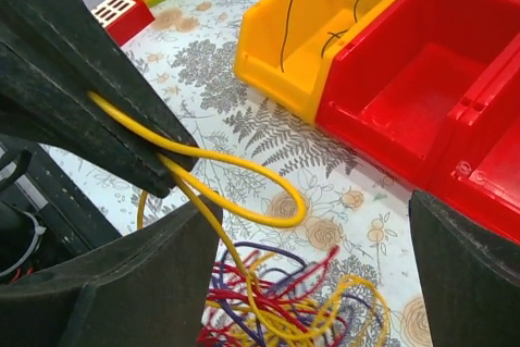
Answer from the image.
Would the yellow bin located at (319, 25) remain out ahead of the end effector after it moves 20 cm forward? Return JSON.
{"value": true}

For the yellow bin, what's the left/right correction for the gripper, in cm? Return JSON. Use signs: + is right.
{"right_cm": 0.1}

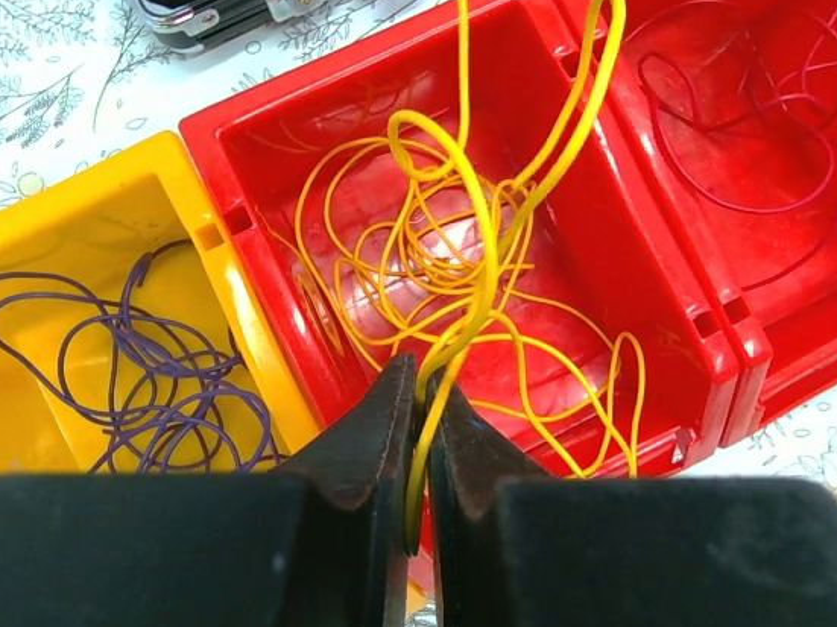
Would the floral cloth located at (61, 82) remain out ahead of the end effector after it moves 31 cm forward? Return JSON.
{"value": false}

For the floral cloth located at (61, 82), what's the left/right correction for the gripper, in cm? Return JSON. Positive means right.
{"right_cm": -15.4}

